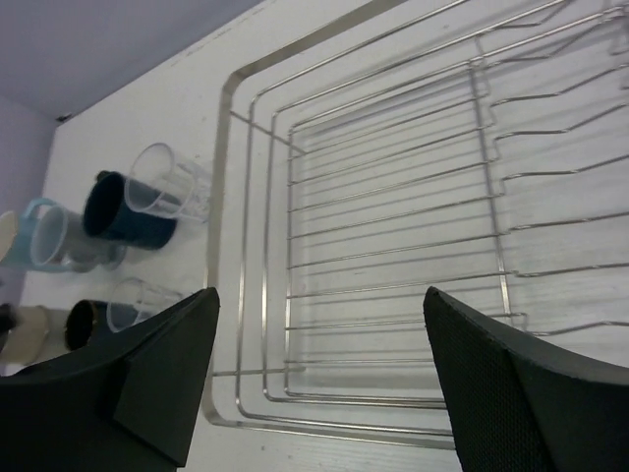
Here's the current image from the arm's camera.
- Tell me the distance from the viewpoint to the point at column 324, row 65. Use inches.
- 17.9 inches
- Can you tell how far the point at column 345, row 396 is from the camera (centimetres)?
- 34.1 centimetres
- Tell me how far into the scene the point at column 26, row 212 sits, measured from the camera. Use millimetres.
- 555 millimetres
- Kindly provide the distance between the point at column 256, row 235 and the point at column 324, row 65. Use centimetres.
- 21.6 centimetres
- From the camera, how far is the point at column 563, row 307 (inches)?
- 10.7 inches
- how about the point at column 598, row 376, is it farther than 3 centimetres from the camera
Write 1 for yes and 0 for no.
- 1
